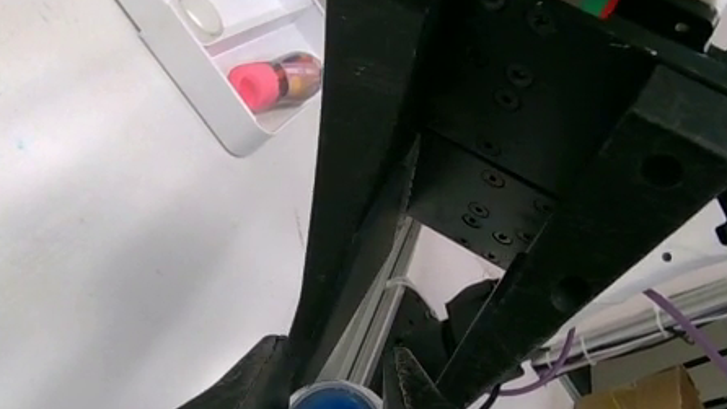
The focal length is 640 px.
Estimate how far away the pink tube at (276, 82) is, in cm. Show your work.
Actual span ≈ 4.1 cm
Edge pixels: (272, 62), (282, 104)
Span in the image = √((282 - 272)² + (104 - 62)²) = 43 px
Distance = focal length · actual span / span in the image = 640 · 4.1 / 43 = 61.0 cm
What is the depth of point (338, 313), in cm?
16.7
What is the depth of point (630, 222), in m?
0.121
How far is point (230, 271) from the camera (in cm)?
51.6
